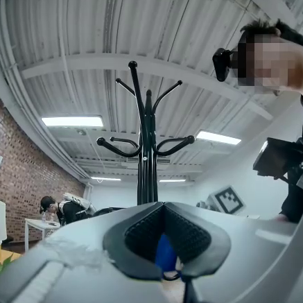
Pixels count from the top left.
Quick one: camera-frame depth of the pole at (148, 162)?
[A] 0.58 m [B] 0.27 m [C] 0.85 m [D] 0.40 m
B
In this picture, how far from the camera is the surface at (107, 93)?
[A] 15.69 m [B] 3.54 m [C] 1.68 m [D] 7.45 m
C
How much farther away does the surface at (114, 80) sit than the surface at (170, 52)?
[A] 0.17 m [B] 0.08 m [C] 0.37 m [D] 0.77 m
C
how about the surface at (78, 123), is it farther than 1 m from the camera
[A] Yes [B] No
A
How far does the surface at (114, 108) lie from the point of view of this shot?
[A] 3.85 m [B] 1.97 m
B
